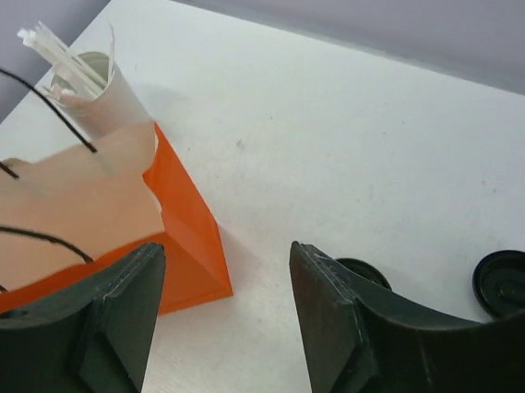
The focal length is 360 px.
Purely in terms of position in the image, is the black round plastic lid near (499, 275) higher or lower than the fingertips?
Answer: In the image, the black round plastic lid near (499, 275) appears lower than the fingertips.
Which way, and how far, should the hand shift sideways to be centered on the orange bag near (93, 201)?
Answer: From here, 4.7 in to the left.
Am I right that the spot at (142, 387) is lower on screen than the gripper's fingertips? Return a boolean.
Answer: True.
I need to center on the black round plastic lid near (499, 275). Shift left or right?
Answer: The black round plastic lid near (499, 275)? right.
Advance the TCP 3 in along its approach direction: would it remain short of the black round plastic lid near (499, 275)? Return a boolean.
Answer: true
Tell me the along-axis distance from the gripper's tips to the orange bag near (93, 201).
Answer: Roughly 4.6 in ahead of the tips.
